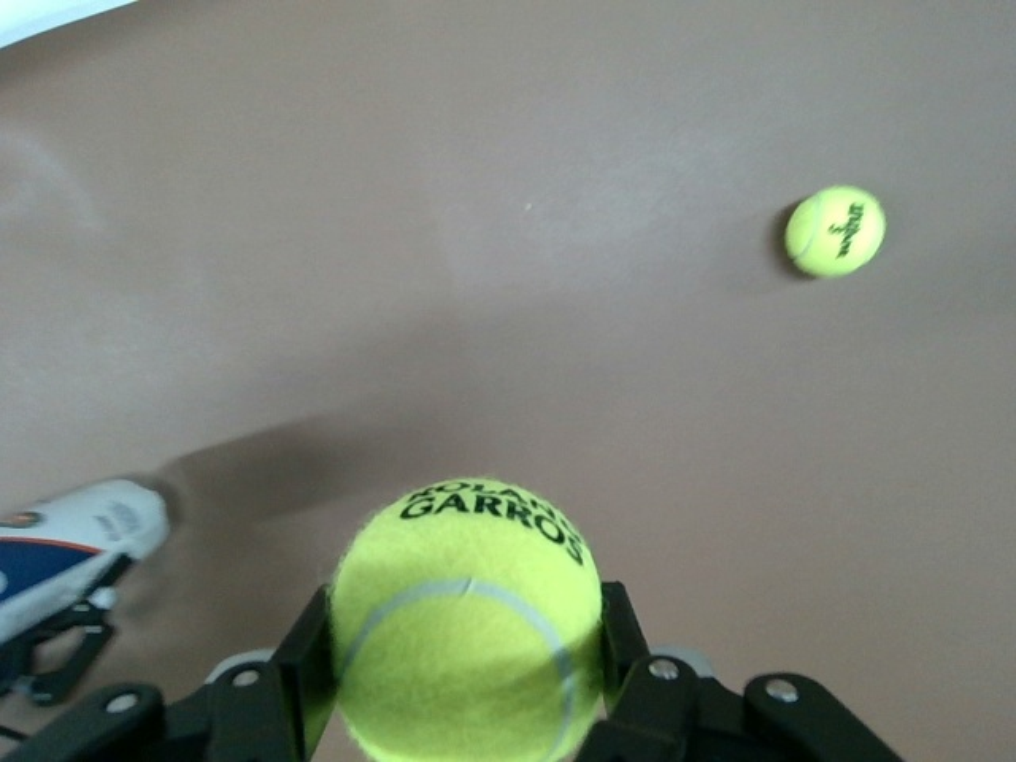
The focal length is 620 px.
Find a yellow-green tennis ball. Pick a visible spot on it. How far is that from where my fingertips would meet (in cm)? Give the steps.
Where the fingertips would meet: pixel (471, 607), depth ≈ 16.4 cm
Yellow-green tennis ball: pixel (464, 596), depth ≈ 11.9 cm
Forward = object depth − fingertip depth = 11.9 − 16.4 = -4.5 cm
Right of the fingertips ≈ 0.2 cm
Down from the fingertips ≈ -1.8 cm
Total distance = √(forward² + right² + down²) = √((-4.5)² + 0.2² + (-1.8)²) = 4.9 cm
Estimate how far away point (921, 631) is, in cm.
58.1
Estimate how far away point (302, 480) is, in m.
0.558
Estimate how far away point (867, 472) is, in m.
0.553
